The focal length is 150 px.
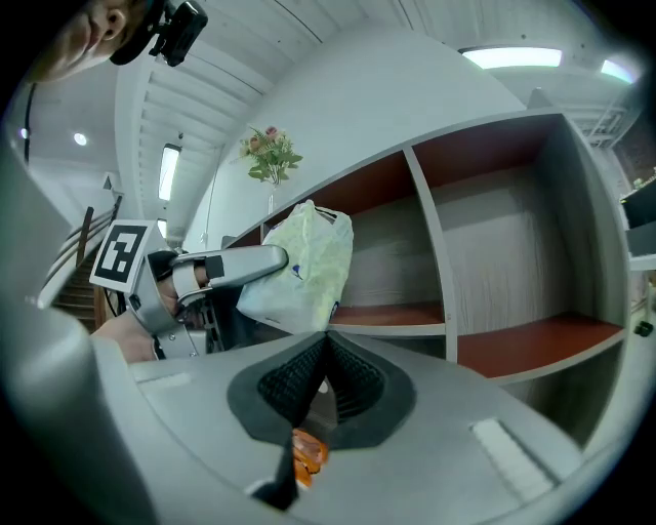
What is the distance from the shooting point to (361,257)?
325 mm

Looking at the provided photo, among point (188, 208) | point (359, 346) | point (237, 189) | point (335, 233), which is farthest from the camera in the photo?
point (188, 208)

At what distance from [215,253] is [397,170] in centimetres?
25.0

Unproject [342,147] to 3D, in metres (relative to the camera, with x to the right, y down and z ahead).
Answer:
(0.039, -0.309, 0.372)

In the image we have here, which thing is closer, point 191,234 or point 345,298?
point 345,298

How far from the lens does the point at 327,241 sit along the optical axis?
165 millimetres

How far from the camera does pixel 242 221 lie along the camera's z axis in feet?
2.348

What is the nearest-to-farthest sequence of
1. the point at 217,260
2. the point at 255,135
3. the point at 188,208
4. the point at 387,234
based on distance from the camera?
the point at 217,260, the point at 387,234, the point at 255,135, the point at 188,208

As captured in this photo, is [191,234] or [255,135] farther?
[191,234]

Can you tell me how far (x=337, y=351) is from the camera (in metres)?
0.090

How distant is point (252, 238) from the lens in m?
0.407

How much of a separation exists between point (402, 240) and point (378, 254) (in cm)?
5.4

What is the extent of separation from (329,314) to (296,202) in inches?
8.14

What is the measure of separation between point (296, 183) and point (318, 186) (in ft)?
0.906

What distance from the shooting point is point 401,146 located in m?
0.161

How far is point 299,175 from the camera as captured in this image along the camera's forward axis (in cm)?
46.4

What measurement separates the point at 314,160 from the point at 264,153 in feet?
0.502

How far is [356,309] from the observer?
28.7cm

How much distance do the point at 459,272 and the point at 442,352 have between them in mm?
140

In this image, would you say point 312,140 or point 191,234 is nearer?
point 312,140

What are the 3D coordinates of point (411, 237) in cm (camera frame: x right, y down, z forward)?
(15.4, -4.0, 26.7)

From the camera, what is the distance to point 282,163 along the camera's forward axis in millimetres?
399

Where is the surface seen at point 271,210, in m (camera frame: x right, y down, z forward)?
(-0.155, -0.130, 0.391)
